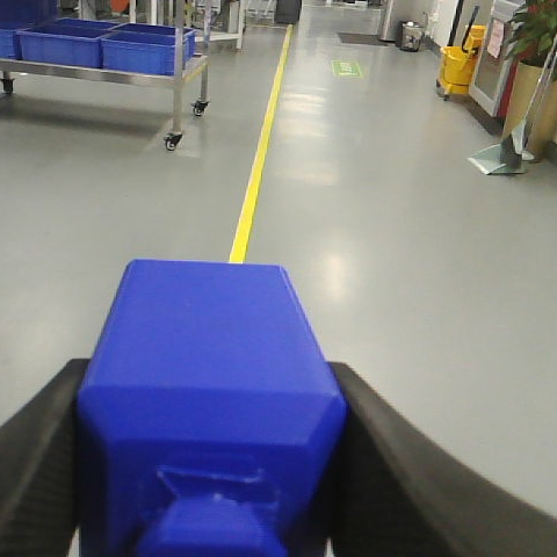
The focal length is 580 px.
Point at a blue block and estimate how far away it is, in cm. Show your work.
Position in the image: (212, 403)
Edges: (78, 409), (345, 409)
Apparent size = 345 - 78 = 267 px
Physical size ~ 4.5 cm
Depth = focal length * physical size / apparent size = 580 * 4.5 / 267 = 9.8 cm
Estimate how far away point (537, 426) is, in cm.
152.9
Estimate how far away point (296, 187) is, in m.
2.86
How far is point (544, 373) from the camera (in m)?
1.72
